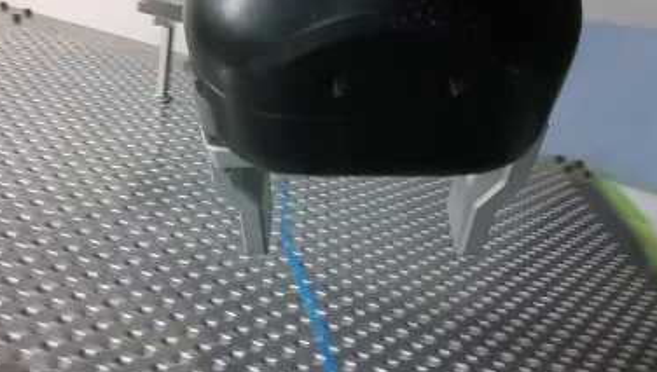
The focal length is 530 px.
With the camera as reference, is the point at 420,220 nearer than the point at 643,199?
Yes

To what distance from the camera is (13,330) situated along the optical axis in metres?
0.290

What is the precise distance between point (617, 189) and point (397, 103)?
0.770 meters

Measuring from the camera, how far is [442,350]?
373mm

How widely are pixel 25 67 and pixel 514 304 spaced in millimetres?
537

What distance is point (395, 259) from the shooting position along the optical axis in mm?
451

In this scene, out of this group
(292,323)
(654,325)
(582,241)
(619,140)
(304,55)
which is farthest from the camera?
(619,140)

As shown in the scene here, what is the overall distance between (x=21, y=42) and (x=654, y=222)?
2.606 ft

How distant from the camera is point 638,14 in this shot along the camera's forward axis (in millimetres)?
981

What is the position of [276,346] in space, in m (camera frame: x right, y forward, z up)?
(-0.033, 0.333, -0.102)

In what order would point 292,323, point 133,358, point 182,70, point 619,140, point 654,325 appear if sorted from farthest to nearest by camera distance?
point 619,140 → point 182,70 → point 654,325 → point 292,323 → point 133,358

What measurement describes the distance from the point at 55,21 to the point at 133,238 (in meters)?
0.450

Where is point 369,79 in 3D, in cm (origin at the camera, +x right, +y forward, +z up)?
(0.6, 7.9, 1.6)

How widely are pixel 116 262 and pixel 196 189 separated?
0.382 ft

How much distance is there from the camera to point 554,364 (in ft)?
1.285

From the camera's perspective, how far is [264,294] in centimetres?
37.0

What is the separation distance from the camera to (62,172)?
42.5 cm

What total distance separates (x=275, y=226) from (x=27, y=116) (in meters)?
0.252

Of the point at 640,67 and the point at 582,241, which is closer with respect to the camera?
the point at 582,241

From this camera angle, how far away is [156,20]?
1.668ft

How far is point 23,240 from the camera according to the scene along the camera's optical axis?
0.350m

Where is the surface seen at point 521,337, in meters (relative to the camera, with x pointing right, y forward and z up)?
(0.149, 0.409, -0.117)
